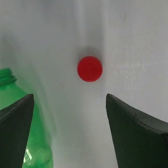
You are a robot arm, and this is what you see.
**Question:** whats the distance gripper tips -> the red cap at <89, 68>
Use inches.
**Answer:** 2.5

